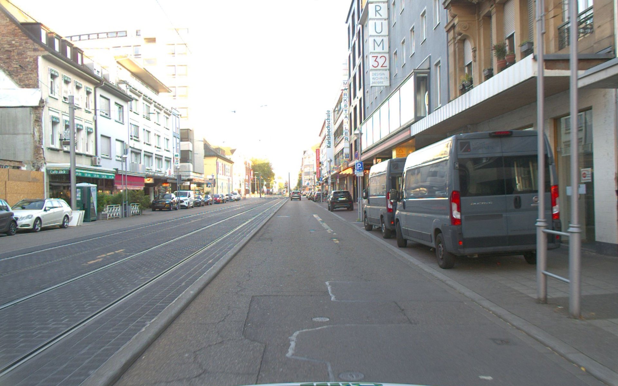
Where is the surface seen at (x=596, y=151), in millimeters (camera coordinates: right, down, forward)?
(6195, -808, 11411)

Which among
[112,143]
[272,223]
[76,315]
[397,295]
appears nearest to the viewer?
[76,315]

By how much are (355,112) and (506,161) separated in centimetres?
4773

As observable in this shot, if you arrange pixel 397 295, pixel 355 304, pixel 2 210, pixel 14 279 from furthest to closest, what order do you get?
pixel 2 210 > pixel 14 279 > pixel 397 295 > pixel 355 304

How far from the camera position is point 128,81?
5137 cm

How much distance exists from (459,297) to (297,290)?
2.45 meters

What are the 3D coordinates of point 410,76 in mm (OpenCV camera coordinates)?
(4854, -5404, 26047)

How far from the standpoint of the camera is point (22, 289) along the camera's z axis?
797 cm

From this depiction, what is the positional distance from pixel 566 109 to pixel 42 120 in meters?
32.0

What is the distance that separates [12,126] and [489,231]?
109 feet

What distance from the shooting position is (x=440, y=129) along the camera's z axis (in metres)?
20.4

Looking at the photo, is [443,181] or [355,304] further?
[443,181]

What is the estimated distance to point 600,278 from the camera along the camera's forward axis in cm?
822

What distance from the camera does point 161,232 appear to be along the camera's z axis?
19.8 meters

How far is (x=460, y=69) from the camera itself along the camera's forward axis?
21.3 metres

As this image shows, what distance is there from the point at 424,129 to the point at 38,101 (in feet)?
86.0

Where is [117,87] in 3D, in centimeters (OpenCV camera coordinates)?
(-1823, -904, 4804)

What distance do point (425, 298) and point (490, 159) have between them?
10.4ft

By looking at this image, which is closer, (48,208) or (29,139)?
(48,208)

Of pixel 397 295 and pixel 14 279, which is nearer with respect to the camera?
pixel 397 295

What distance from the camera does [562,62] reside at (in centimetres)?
1070

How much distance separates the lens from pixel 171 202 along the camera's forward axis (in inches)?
2001

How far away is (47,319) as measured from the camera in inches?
237
